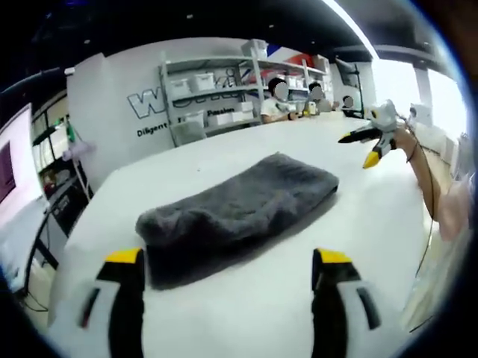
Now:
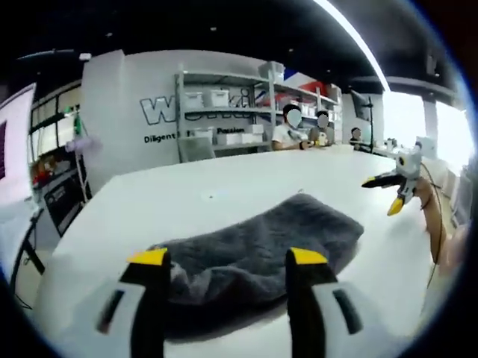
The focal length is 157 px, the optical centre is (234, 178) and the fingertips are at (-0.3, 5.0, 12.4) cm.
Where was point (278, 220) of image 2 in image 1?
[252, 177]
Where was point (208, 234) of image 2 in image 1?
[189, 197]
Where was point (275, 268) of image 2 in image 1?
[244, 214]
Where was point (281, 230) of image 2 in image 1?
[254, 185]
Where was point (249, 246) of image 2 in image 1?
[223, 200]
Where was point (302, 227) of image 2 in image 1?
[275, 181]
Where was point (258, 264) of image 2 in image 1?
[229, 212]
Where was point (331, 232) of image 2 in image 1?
[304, 184]
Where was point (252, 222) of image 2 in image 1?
[228, 182]
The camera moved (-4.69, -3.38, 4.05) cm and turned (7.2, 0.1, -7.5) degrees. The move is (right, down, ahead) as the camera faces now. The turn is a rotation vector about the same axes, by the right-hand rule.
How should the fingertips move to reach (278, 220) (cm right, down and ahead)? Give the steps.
In image 1: (252, 177)
Lens distortion: too large to triangulate
Depth by eye ~ 26.6 cm
Right of the camera ~ 7.9 cm
Down from the camera ~ 7.5 cm
From the fingertips = (right, down, depth) - fingertips = (7.9, 7.5, 26.6) - (-0.3, 5.0, 12.4) = (8.2, 2.5, 14.2) cm
Would closing now pinch that exact spot? no
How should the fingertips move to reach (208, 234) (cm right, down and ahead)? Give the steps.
In image 1: (189, 197)
Lens distortion: too large to triangulate
Depth by eye ~ 25.1 cm
Right of the camera ~ -4.5 cm
Down from the camera ~ 9.5 cm
From the fingertips = (right, down, depth) - fingertips = (-4.5, 9.5, 25.1) - (-0.3, 5.0, 12.4) = (-4.2, 4.5, 12.7) cm
Would closing now pinch that exact spot? no
